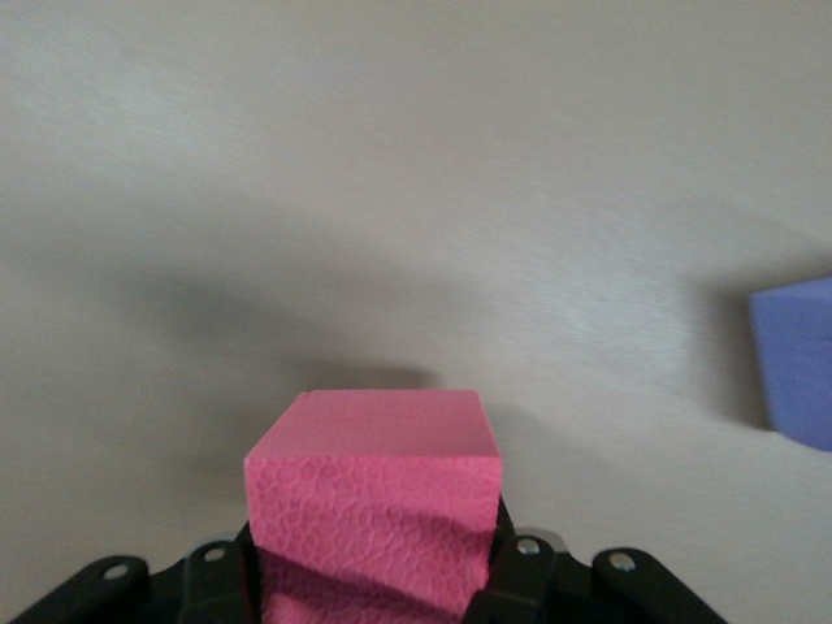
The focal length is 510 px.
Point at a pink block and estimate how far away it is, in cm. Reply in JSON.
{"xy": [373, 484], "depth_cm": 12.0}
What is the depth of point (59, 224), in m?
0.201
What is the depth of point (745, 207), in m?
0.198
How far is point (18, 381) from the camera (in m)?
0.205
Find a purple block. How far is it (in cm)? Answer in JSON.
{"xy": [789, 315], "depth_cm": 18.0}
